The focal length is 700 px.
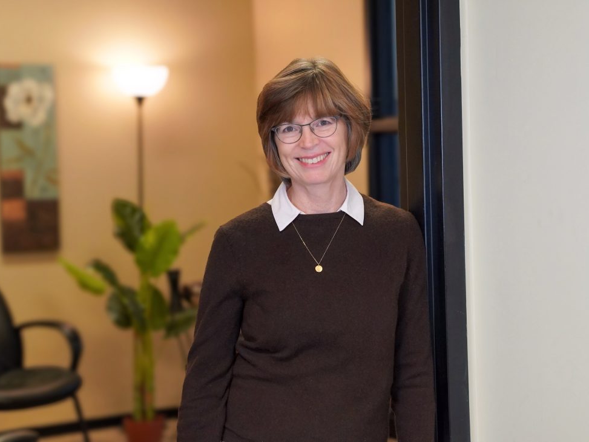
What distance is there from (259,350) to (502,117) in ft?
1.90

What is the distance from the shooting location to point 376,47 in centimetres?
238

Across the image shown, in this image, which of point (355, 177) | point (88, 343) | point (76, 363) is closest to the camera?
point (355, 177)

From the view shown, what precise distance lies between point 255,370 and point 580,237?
1.86ft

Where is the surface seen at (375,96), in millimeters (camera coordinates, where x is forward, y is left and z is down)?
(2379, -277, -425)

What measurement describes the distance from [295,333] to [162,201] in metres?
2.81

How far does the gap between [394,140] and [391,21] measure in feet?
1.33

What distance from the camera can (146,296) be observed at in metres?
3.36

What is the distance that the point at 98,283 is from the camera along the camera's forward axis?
10.9 feet

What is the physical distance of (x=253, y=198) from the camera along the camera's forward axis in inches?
156

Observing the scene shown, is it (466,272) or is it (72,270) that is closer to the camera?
(466,272)

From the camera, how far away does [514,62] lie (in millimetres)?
1166

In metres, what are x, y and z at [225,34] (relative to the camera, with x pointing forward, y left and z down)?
(3.92, 0.39, -1.05)

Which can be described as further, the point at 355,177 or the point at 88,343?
the point at 88,343

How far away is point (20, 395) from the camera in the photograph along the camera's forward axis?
113 inches

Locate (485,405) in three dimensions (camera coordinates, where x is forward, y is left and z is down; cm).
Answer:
(128, -35, 34)

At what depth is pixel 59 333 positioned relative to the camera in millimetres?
3694

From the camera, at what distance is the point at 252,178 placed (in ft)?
13.0

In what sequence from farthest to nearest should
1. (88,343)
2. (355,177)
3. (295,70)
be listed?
(88,343) → (355,177) → (295,70)

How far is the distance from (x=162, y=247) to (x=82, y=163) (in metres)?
0.79

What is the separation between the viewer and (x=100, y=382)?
379 centimetres

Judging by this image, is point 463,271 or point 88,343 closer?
point 463,271

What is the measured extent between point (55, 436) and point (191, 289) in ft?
3.51
